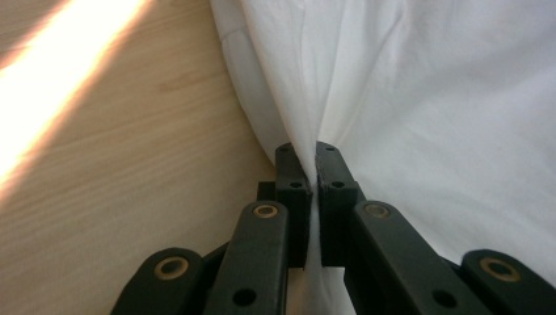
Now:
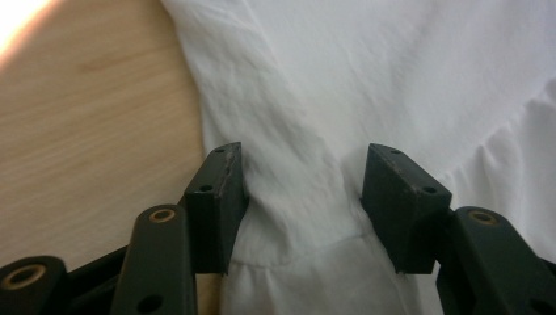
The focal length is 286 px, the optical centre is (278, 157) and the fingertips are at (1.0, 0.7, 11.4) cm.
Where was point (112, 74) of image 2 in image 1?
[189, 94]
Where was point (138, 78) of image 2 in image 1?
[213, 98]
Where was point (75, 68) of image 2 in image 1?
[156, 88]
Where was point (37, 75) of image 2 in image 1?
[123, 94]
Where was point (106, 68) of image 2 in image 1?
[184, 89]
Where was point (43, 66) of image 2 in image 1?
[128, 85]
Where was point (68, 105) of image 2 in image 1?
[152, 124]
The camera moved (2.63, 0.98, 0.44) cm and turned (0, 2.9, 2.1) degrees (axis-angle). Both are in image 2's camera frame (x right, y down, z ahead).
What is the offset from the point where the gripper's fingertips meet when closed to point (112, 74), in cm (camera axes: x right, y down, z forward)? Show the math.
Match in image 1: (189, 94)
Lens distortion: small
Corrected for the turn = (189, 94) rotated by (0, -2.9, -2.1) degrees = (171, 97)
Disparity in x = 171 − 112 = 59 px
Pixels from centre = 171 − 278 = -107 px
Depth = (focal length × move right − pixels from centre × move ahead) ÷ disparity = (286 × 2.63 − (-107) × 0.44) ÷ 59 = (752.18 − (-47.08)) ÷ 59 = 799.26 ÷ 59 = 13.5 cm
Right of the camera = (x − centre x) × depth ÷ focal length = (112 − 278) × 13.5 ÷ 286 = -7.8 cm
Down from the camera = (y − centre y) × depth ÷ focal length = (74 − 157) × 13.5 ÷ 286 = -3.9 cm
From the fingertips = (right, down, depth) − fingertips = (-7.8, -3.9, 13.5) − (1.0, 0.7, 11.4) = (-8.8, -4.6, 2.1) cm
Between the fingers? no
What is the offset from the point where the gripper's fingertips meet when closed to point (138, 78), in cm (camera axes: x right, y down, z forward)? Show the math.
Match in image 1: (213, 98)
Lens distortion: small
Corrected for the turn = (213, 98) rotated by (0, -2.9, -2.1) degrees = (195, 100)
Disparity in x = 195 − 138 = 57 px
Pixels from centre = 195 − 278 = -83 px
Depth = (focal length × move right − pixels from centre × move ahead) ÷ disparity = (286 × 2.63 − (-83) × 0.44) ÷ 57 = (752.18 − (-36.52)) ÷ 57 = 788.7 ÷ 57 = 13.8 cm
Right of the camera = (x − centre x) × depth ÷ focal length = (138 − 278) × 13.8 ÷ 286 = -6.8 cm
Down from the camera = (y − centre y) × depth ÷ focal length = (78 − 157) × 13.8 ÷ 286 = -3.8 cm
From the fingertips = (right, down, depth) − fingertips = (-6.8, -3.8, 13.8) − (1.0, 0.7, 11.4) = (-7.8, -4.5, 2.4) cm
Between the fingers? no
